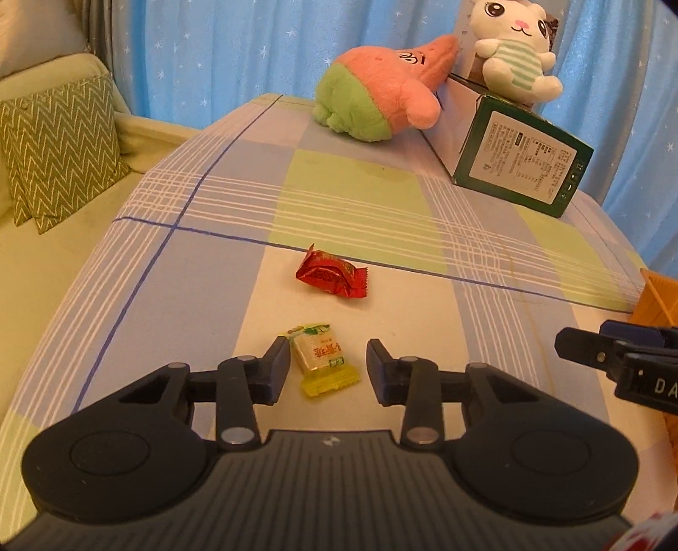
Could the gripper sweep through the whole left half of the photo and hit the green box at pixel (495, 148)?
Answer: no
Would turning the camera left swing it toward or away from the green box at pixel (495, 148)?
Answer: away from
